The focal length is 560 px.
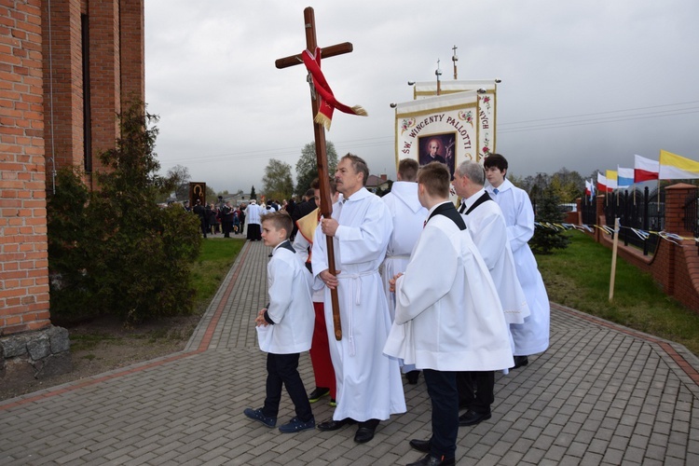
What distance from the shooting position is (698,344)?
6.80 meters

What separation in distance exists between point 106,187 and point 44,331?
2.44 meters

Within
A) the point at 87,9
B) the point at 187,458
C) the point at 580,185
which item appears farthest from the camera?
the point at 580,185

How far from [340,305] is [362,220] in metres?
0.68

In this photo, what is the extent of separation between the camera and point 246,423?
450cm

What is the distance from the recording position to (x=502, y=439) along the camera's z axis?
4.16 meters

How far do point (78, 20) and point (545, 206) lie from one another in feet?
47.8

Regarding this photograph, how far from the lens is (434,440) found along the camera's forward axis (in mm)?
3627

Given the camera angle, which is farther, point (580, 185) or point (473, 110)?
point (580, 185)

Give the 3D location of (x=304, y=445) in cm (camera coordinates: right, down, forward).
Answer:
(-33, 156, 408)

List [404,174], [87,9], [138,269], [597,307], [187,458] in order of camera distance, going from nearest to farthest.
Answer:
[187,458]
[404,174]
[138,269]
[597,307]
[87,9]

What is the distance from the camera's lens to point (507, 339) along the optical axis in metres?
3.50

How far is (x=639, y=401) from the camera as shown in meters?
4.90

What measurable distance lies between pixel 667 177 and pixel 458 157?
4.47 m

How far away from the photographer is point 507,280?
4.86 meters

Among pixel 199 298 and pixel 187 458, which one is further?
pixel 199 298

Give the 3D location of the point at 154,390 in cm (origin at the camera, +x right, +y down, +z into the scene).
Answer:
(-187, 151, 532)

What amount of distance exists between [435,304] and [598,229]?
20699 mm

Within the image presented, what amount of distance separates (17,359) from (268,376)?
2.81 m

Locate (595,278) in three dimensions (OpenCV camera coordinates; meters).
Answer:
(5.40, 0.99, 12.23)

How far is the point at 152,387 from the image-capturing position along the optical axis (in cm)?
543

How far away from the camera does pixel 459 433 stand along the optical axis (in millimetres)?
4270

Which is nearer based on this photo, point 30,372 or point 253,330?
point 30,372
